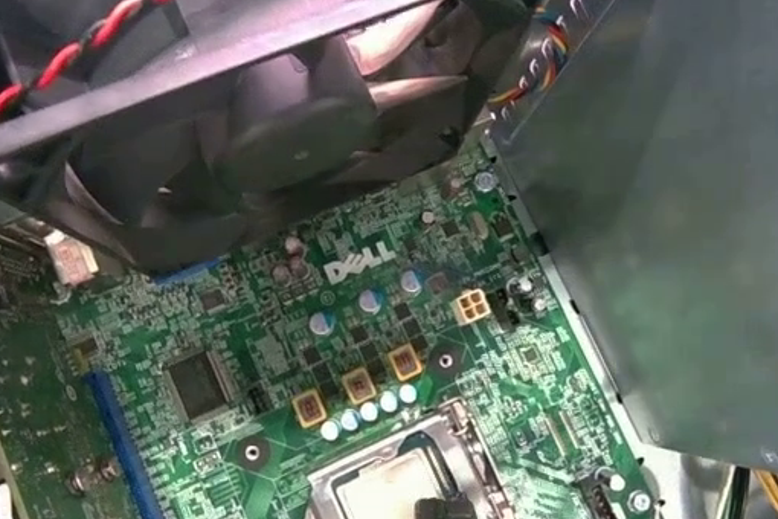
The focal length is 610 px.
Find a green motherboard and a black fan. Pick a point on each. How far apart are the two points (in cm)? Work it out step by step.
Green motherboard: at (372, 361), depth ≈ 21.9 cm
Black fan: at (183, 161), depth ≈ 12.5 cm
Offset in the image plane ≈ 6.5 cm
Depth offset = 21.9 - 12.5 = 9.4 cm
Distance = sqrt(offset in the image plane^2 + depth offset^2) = sqrt(6.5^2 + 9.4^2) = 11.4 cm
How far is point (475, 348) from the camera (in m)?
0.22
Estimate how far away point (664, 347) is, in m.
0.19
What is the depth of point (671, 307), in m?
0.18
